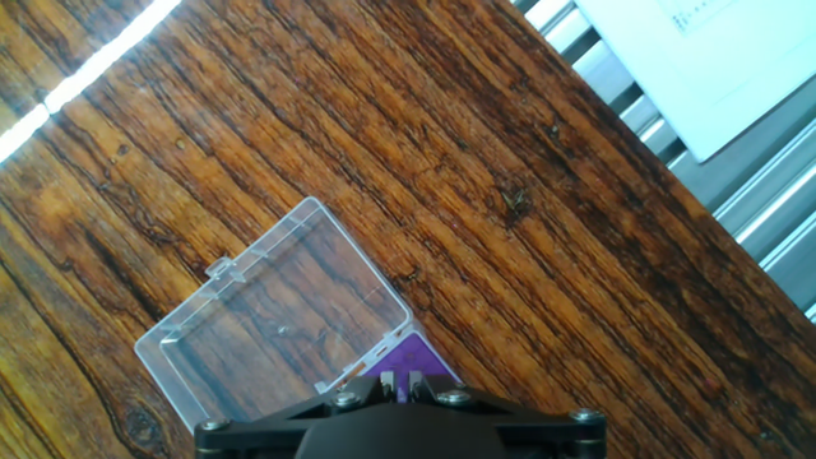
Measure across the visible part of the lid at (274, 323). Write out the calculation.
Real span: about 13.4 cm
Endpoints: (168, 398), (367, 259)
Span in the image = sqrt((367 - 168)^2 + (398 - 259)^2) = 243 px
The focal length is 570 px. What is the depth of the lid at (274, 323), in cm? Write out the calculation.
Distance from the camera = focal length * real span / span in the image = 570 * 13.4 / 243 = 31.4 cm
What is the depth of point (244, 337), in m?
0.329
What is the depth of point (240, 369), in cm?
32.9
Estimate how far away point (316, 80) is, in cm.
33.1
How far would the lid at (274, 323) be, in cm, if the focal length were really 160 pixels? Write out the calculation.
Distance from the camera = focal length * real span / span in the image = 160 * 13.4 / 243 = 8.8 cm
